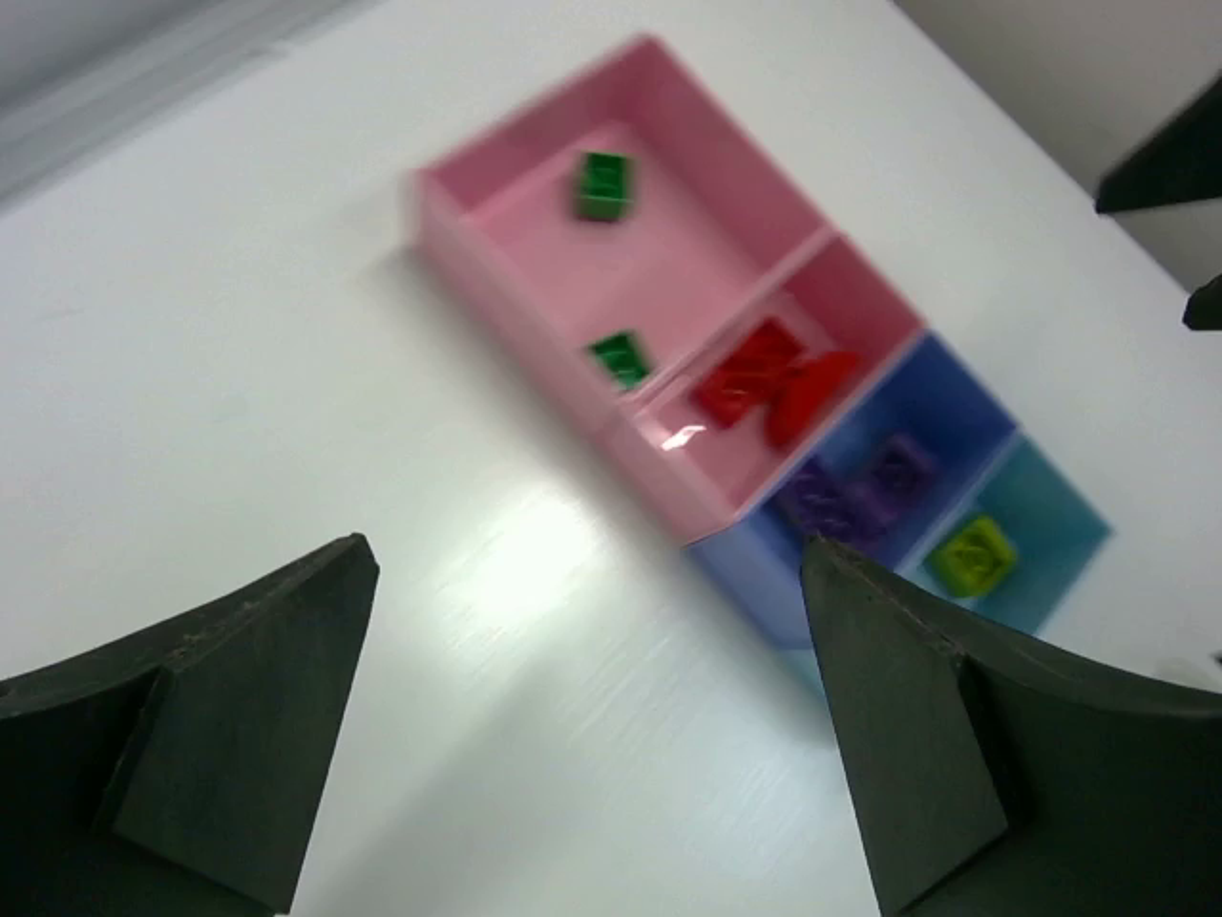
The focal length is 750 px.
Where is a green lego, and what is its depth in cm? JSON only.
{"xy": [974, 558], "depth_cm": 43.4}
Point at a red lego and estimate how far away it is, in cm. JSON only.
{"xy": [812, 383], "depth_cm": 42.5}
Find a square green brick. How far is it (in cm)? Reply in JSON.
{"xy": [617, 352], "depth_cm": 41.7}
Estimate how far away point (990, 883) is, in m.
0.078
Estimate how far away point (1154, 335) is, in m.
0.541
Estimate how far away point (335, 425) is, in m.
0.384
